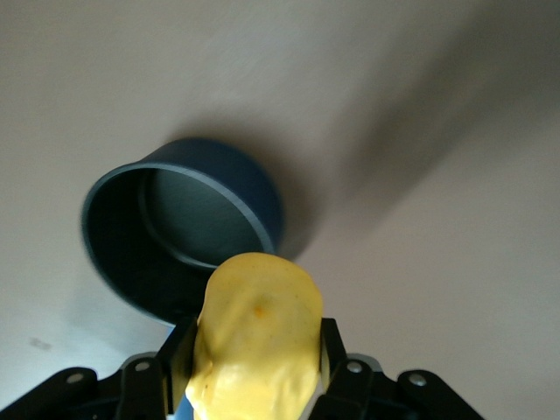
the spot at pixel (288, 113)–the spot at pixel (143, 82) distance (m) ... 0.135
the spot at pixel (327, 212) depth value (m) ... 0.330
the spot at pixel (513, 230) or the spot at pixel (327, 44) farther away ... spot at pixel (513, 230)
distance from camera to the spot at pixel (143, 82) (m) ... 0.303
